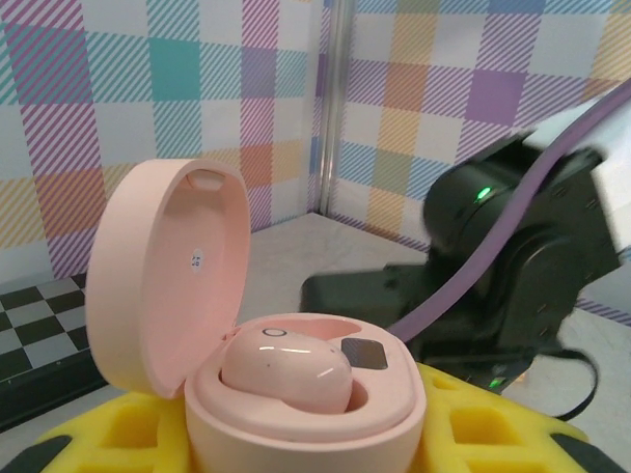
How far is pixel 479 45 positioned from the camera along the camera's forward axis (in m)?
0.72

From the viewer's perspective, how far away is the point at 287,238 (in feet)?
2.65

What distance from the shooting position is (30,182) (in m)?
0.51

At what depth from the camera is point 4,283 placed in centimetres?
51.7

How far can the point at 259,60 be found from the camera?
74.3cm

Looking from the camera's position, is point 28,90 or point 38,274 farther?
point 38,274

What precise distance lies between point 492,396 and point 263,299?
0.54m

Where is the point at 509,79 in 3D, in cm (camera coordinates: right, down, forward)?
(33.3, -27.1, 70.6)

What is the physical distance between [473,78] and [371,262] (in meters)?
0.38

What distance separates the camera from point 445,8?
739mm

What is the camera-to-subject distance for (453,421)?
0.07 m

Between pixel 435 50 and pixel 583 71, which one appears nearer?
pixel 583 71

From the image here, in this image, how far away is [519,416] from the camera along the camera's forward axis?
0.06 m

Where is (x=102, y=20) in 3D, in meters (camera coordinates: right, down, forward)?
(-0.277, -0.281, 0.518)

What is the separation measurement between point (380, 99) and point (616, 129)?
0.73m

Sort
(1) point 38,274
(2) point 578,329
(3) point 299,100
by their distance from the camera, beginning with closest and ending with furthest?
(1) point 38,274, (2) point 578,329, (3) point 299,100

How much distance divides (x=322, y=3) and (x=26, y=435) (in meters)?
0.85

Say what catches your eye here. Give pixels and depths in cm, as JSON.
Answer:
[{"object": "single pink charging case", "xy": [292, 433], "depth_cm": 5.0}]
